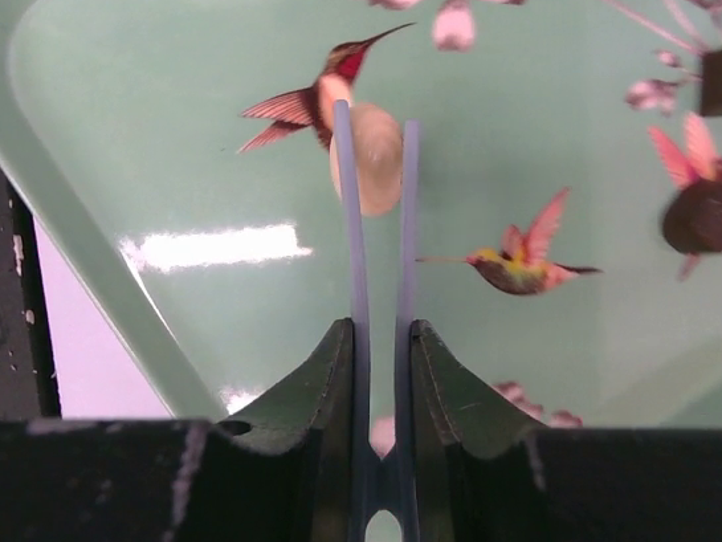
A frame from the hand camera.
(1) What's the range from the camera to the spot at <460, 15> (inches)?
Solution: Looks like 8.2 inches.
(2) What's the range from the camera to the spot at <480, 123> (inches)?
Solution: Looks like 8.4 inches.
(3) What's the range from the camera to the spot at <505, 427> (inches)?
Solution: Looks like 2.8 inches.
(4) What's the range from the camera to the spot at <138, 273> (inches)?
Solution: Looks like 8.2 inches.
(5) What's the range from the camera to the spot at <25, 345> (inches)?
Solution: Looks like 8.3 inches.
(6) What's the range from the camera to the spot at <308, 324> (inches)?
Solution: Looks like 8.4 inches.
